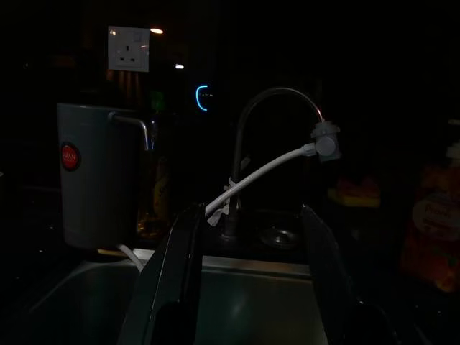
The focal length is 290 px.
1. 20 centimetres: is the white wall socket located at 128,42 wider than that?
nope
